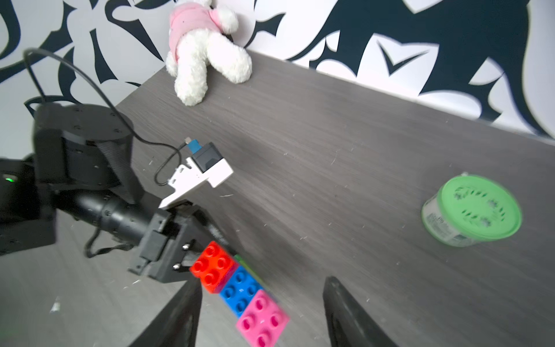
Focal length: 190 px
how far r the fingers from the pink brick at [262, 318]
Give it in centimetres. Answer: roughly 8.1 cm
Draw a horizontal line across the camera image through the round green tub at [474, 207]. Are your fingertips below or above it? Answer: The fingertips appear below the round green tub at [474, 207] in the camera image.
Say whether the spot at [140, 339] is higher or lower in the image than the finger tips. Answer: The spot at [140, 339] is lower in the image.
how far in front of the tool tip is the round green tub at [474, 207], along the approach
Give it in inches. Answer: Close to 4.5 in.
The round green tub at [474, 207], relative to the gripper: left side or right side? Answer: Right, judging by the image.
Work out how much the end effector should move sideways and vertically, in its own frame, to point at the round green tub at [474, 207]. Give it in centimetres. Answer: The gripper should go 22.2 cm to the right and 3.6 cm down.
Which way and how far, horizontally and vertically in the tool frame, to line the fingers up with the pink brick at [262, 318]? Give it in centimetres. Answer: The alignment correction needed for the pink brick at [262, 318] in gripper coordinates is 0.6 cm to the left and 7.6 cm down.
